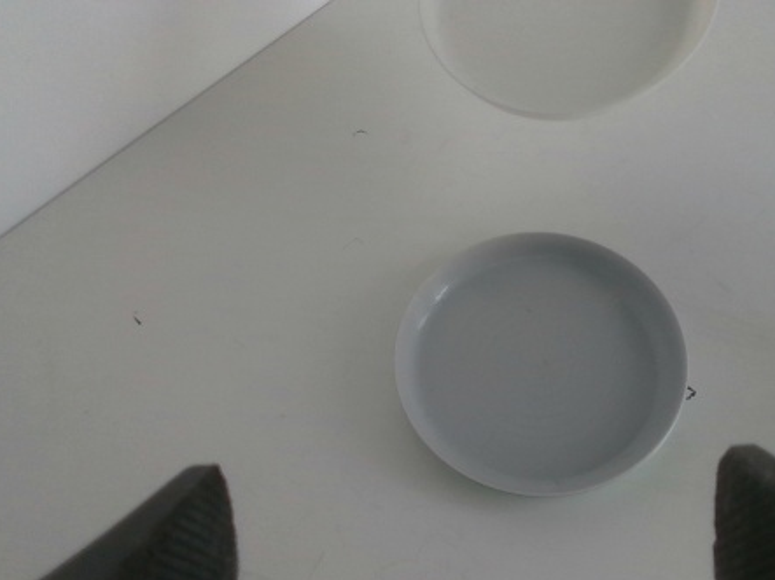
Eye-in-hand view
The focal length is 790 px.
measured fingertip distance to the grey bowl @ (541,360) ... 40.7 cm
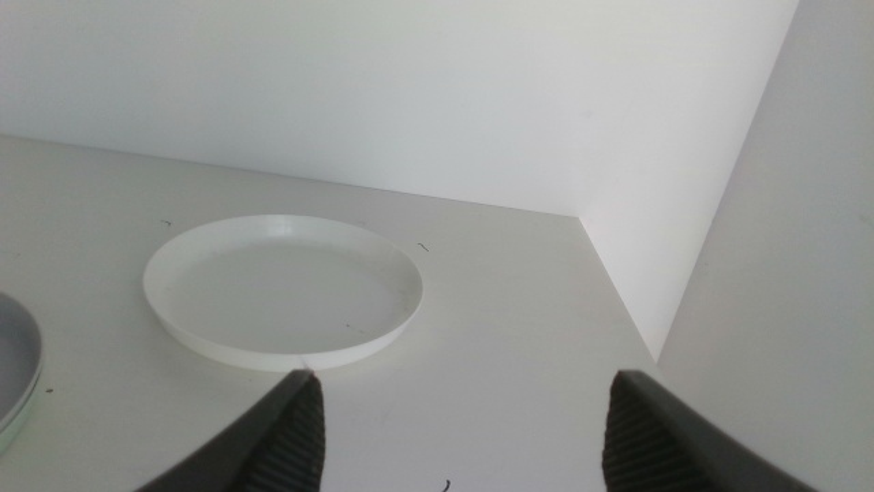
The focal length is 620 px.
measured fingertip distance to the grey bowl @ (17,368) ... 30.6 cm
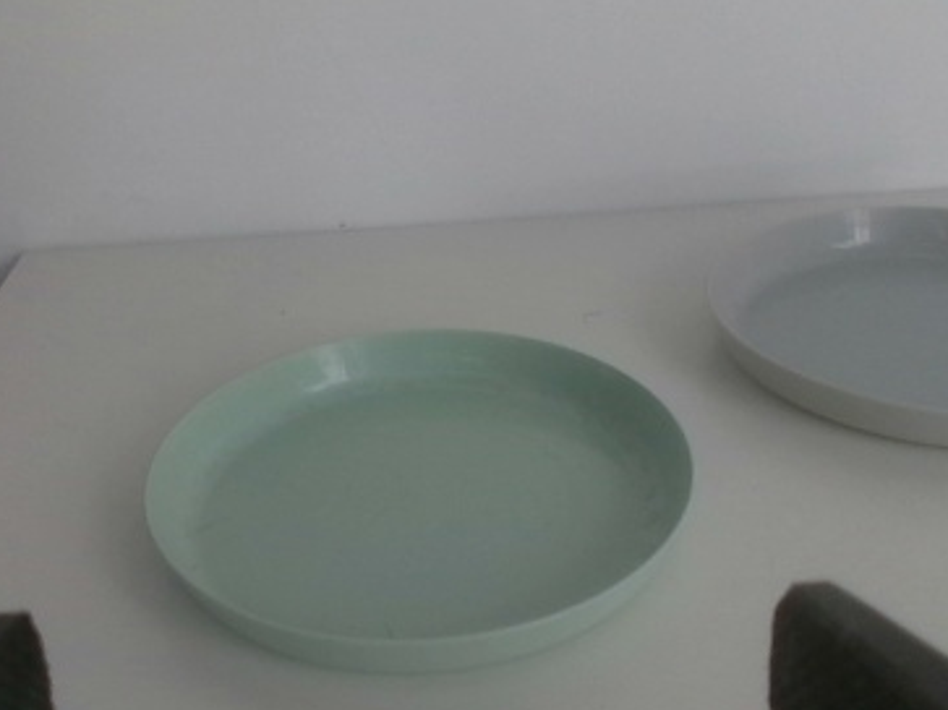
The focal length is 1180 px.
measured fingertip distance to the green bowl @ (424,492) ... 31.7 cm
